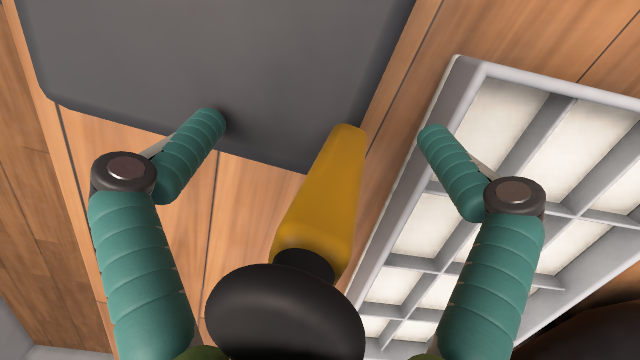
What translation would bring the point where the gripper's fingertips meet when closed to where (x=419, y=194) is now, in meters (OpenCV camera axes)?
(0.081, 0.014, 0.067)

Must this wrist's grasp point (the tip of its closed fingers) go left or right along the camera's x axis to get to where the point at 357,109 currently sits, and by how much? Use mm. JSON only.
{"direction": "right", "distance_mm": 18}

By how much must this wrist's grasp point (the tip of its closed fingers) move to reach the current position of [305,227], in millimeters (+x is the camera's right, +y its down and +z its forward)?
(-2, 12, -79)

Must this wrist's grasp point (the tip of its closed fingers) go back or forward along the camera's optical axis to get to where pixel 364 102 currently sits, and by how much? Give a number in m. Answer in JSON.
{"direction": "back", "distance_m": 0.018}

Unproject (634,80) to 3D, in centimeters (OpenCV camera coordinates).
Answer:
(24.6, -7.8, 19.0)

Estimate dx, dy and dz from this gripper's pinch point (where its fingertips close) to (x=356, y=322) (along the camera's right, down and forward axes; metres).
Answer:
(0.006, 0.023, -0.094)

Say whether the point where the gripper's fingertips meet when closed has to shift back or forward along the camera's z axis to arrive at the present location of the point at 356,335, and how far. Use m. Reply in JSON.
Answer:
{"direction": "back", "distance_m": 0.095}

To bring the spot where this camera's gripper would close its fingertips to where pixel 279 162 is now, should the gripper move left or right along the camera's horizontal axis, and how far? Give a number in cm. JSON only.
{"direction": "left", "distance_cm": 2.1}

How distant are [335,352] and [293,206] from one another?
31 millimetres

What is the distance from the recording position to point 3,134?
1010 millimetres

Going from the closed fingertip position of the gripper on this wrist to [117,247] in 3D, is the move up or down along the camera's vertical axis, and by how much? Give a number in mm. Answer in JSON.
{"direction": "down", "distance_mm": 17}

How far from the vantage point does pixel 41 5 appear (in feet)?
0.293

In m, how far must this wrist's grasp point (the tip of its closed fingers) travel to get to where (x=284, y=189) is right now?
0.123

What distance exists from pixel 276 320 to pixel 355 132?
0.089m

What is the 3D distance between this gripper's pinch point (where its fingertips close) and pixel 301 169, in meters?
0.010

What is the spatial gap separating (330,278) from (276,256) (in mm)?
12

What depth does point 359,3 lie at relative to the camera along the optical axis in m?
0.089

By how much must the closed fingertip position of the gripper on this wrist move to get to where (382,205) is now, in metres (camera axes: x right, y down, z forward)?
(0.067, 0.029, 0.130)

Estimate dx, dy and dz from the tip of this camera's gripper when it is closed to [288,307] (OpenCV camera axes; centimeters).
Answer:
(-0.4, 1.9, -9.7)

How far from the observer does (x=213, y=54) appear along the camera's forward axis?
99 mm
